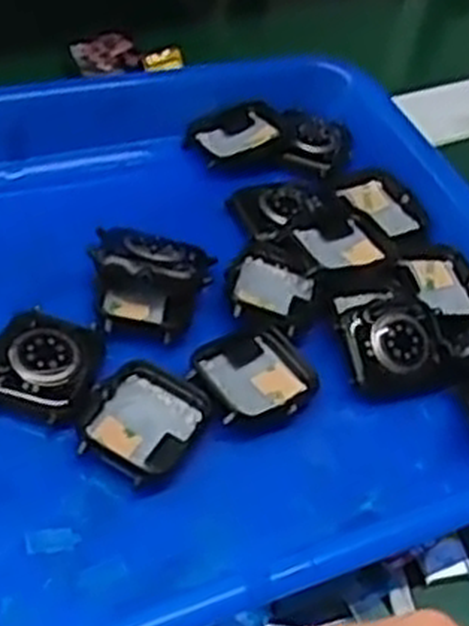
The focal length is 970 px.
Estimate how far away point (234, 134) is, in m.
0.44
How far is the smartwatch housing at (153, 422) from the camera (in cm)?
33.1
